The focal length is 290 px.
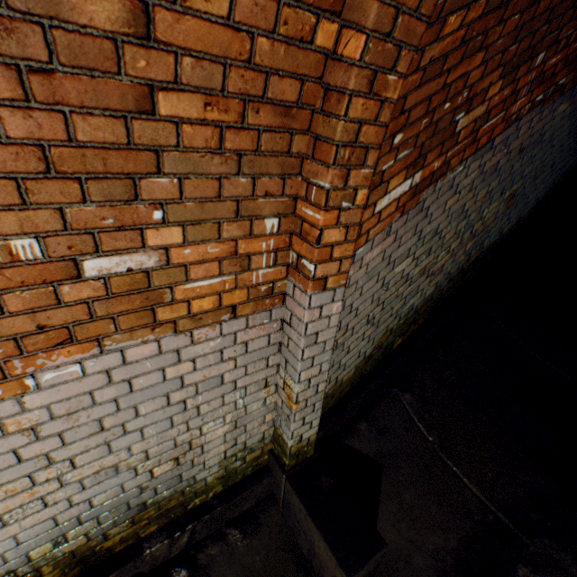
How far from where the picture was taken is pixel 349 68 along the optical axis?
102 cm

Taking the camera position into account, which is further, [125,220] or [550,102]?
[550,102]

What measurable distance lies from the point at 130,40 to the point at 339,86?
2.26 feet

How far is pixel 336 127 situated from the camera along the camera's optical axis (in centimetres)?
112

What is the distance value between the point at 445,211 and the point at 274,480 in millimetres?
2598

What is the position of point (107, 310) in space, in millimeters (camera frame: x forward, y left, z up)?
(1186, 743, -91)

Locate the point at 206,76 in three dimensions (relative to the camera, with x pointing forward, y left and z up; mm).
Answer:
(937, 265, 689)

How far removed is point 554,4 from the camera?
1849 millimetres

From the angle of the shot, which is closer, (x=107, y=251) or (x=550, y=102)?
(x=107, y=251)

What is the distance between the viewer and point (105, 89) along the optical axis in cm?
83

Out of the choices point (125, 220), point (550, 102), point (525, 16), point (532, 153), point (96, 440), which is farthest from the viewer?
point (532, 153)

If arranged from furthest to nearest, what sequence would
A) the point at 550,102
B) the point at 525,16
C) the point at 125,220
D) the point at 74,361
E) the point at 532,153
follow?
the point at 532,153
the point at 550,102
the point at 525,16
the point at 74,361
the point at 125,220

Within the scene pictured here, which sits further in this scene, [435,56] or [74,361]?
[435,56]

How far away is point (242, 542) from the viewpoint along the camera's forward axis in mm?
2188

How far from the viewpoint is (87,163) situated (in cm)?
91

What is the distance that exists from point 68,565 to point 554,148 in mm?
5216

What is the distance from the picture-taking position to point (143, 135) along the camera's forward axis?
3.11 ft

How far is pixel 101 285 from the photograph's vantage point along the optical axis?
3.69ft

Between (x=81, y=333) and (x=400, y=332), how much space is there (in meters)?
2.54

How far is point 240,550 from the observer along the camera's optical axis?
2.16 meters

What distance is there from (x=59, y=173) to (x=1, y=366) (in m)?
0.76

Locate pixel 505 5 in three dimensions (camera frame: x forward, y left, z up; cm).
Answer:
(156, -117, 153)

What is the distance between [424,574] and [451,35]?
3.39m
